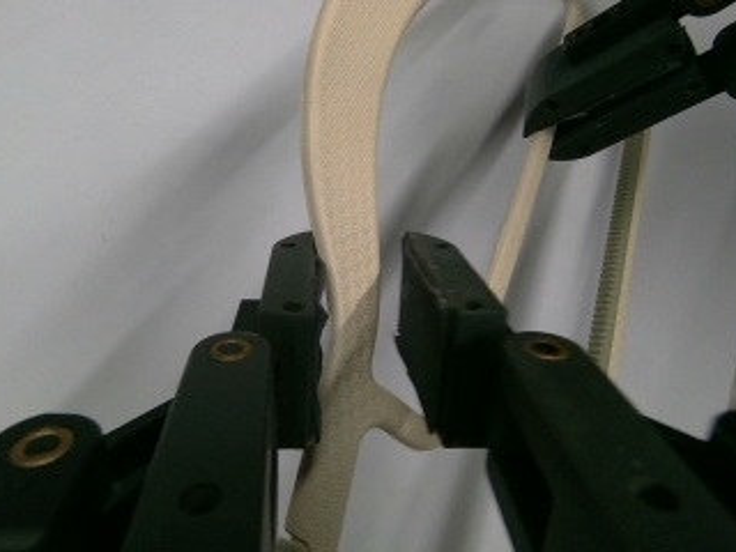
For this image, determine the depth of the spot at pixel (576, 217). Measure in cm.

around 21.9 cm

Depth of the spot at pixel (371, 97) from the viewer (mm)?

around 92 mm

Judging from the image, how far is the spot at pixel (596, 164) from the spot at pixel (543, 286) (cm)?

around 7.6 cm

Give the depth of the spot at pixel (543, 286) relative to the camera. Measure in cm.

around 20.0 cm

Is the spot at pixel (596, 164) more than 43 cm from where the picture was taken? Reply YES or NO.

NO

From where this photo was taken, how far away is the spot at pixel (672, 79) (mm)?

around 128 mm

